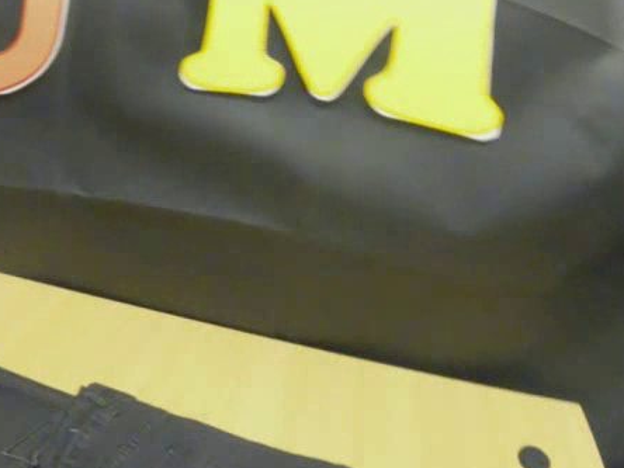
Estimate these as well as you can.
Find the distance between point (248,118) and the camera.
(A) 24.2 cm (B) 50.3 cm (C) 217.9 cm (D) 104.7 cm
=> B
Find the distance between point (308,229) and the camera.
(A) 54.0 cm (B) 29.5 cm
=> A
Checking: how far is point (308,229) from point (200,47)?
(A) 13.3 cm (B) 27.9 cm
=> B
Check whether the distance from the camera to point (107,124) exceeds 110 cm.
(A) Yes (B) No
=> B
